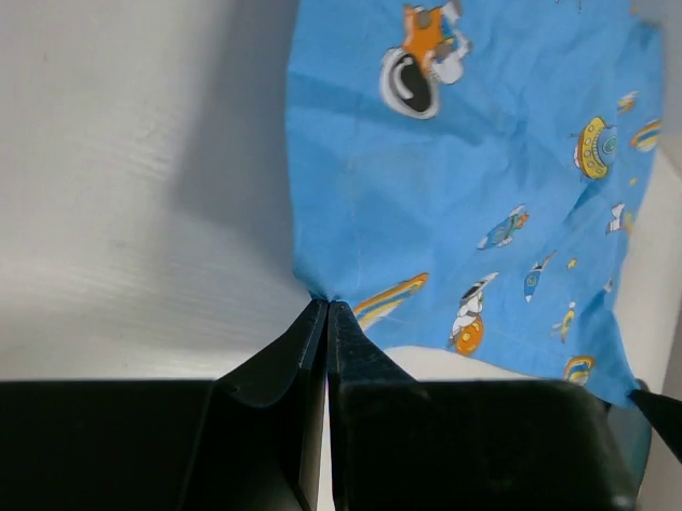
Operator: Work out how far the spot at pixel (197, 207) is from the camera's viewpoint.
Robot: Along the camera's viewing axis, the spot at pixel (197, 207) is 0.203 metres out.
Operator: Which one is more in the foreground, the spot at pixel (412, 367) or the spot at pixel (588, 491)?
Robot: Checking the spot at pixel (412, 367) against the spot at pixel (588, 491), the one with less depth is the spot at pixel (588, 491).
Operator: Length of the straight line joining the spot at pixel (412, 367) and the spot at pixel (588, 491)?
Robot: distance from the spot at pixel (412, 367) to the spot at pixel (588, 491) is roughly 0.292 metres
Operator: The spot at pixel (323, 323) and the spot at pixel (187, 436): distance?
Robot: The estimated distance from the spot at pixel (187, 436) to the spot at pixel (323, 323) is 0.097 metres.
Operator: How far from the camera would you say the spot at pixel (292, 343) is?
Robot: The spot at pixel (292, 343) is at a depth of 0.101 metres.
